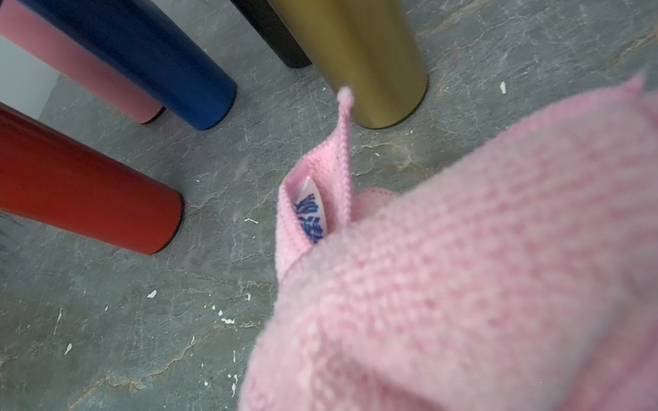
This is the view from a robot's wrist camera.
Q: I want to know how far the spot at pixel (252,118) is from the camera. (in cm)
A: The depth is 33.2 cm.
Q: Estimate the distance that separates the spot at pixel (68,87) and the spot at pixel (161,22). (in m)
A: Estimated: 0.478 m.
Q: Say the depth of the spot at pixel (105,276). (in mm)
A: It's 362 mm away.
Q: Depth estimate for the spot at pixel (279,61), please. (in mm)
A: It's 344 mm away.
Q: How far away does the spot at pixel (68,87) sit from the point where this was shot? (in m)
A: Somewhere near 0.630 m.
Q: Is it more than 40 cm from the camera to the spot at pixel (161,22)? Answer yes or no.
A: no
